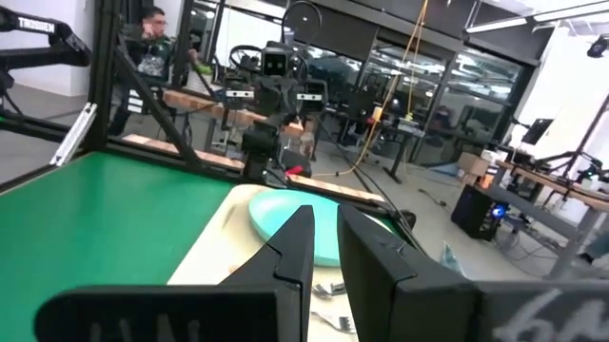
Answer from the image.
depth gap pixel (465, 120) vs pixel (221, 170) ... 3.4 m
farther one between pixel (500, 37) and pixel (239, 306) ... Pixel (500, 37)
camera-to-pixel (474, 105) distance ... 4.1 m
pixel (511, 72) distance from lens ... 4.0 m
pixel (465, 23) camera range ... 3.7 m
pixel (465, 23) / pixel (465, 120) distance ... 1.2 m
